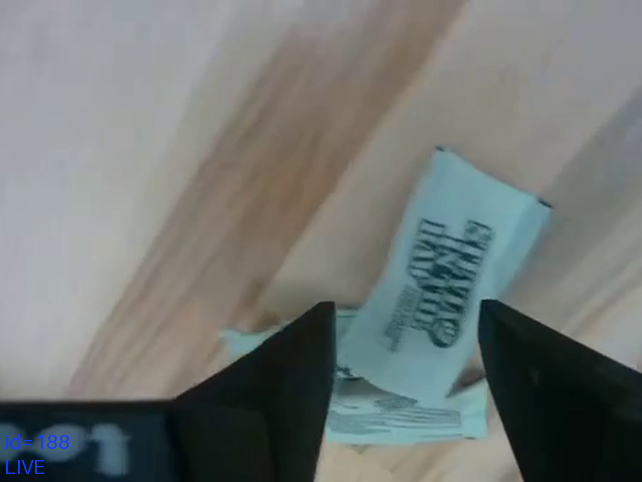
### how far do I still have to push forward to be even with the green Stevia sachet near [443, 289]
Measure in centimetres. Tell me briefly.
It's 0.6 cm.

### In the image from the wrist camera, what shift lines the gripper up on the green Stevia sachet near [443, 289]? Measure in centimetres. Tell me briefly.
Roughly 0.8 cm right and 0.6 cm up.

